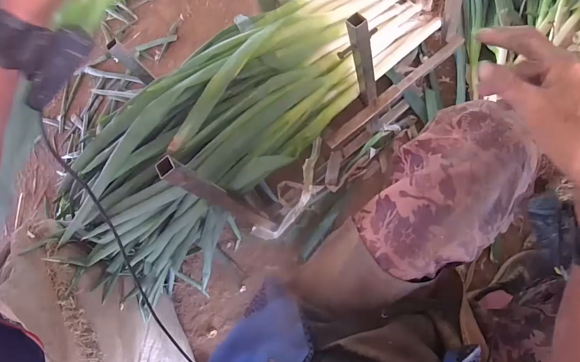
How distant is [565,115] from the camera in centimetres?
17.9

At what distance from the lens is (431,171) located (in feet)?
1.177

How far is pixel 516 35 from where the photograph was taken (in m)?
0.209

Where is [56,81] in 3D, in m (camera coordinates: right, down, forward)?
(-0.184, -0.074, 0.217)

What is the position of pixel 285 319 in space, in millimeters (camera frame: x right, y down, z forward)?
(-6, 176, 412)

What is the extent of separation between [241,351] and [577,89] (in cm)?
46.3

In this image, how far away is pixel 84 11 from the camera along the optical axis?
249 mm

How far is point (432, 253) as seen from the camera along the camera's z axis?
36.8 centimetres

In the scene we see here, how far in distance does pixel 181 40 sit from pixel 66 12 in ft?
3.429

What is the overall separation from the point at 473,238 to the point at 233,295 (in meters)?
0.669

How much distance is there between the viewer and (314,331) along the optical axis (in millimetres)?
401

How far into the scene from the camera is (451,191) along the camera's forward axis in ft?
1.122

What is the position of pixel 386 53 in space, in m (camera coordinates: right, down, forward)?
(0.218, -0.284, 0.716)

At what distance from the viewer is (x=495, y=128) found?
1.033 feet

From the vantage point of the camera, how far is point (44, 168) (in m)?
1.259
